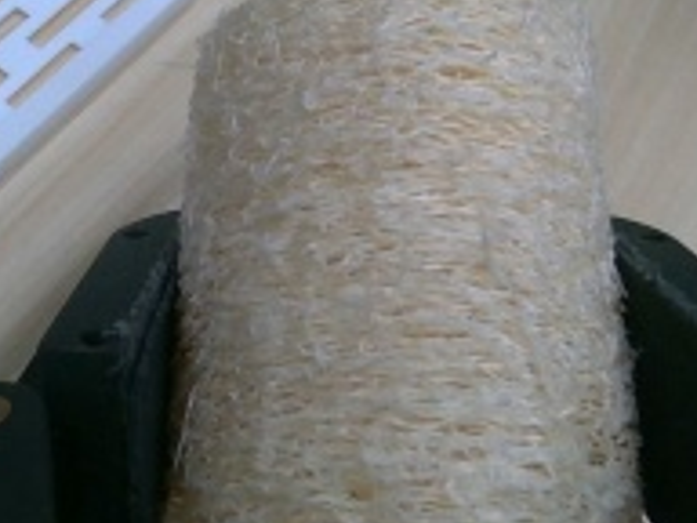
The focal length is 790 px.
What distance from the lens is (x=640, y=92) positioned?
198mm

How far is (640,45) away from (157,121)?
12.5cm

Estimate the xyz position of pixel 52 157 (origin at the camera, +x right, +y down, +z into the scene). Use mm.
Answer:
(-66, -23, 173)

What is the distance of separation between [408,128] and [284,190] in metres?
0.011

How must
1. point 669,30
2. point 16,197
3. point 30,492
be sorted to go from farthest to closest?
point 669,30 → point 16,197 → point 30,492

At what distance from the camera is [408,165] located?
6.1cm

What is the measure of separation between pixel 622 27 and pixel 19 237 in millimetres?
158

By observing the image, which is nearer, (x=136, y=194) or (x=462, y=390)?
(x=462, y=390)

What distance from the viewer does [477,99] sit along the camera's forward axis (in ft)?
0.211

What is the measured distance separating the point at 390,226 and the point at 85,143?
0.134 meters

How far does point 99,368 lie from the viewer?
0.210 feet

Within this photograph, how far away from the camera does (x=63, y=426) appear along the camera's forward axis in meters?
0.067

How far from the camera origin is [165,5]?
0.615 ft

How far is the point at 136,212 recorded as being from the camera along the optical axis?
0.169 meters

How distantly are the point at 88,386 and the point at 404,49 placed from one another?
0.038 meters

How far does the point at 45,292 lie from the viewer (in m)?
0.159

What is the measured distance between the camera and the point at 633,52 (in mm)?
204

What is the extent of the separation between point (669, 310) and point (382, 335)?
0.032 m

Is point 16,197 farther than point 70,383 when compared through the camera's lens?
Yes

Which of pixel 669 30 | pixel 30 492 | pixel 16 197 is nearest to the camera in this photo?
pixel 30 492

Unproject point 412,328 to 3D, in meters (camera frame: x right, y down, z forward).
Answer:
(0.005, 0.005, 0.057)

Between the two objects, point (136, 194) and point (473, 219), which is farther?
point (136, 194)

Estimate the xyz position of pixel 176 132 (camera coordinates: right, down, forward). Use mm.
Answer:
(-40, -30, 179)
